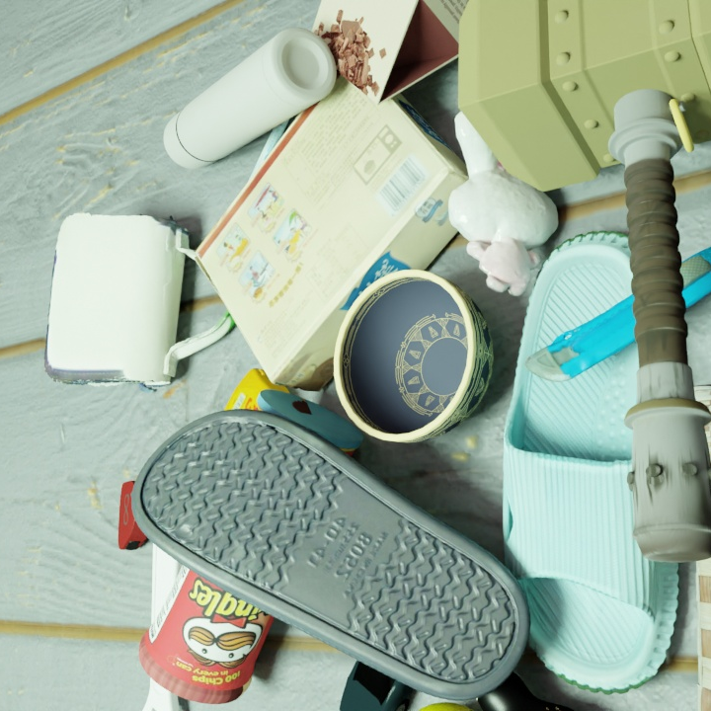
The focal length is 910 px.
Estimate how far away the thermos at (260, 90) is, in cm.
72.1
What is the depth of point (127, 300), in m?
0.756
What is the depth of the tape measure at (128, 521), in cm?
78.1
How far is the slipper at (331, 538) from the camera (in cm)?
57.5
